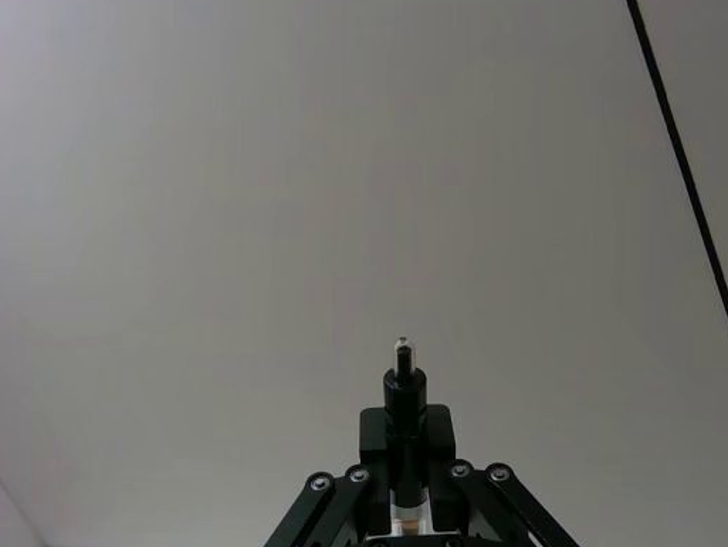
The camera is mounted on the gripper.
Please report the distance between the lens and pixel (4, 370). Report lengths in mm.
689 mm

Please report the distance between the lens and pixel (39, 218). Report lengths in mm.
521 mm

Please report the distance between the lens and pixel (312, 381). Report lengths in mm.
457 mm

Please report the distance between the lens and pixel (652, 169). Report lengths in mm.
272 mm

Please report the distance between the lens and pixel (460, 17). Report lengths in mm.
281 mm

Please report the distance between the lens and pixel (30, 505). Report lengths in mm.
843 mm

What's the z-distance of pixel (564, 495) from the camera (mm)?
393 mm

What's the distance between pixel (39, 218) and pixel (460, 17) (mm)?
429 mm

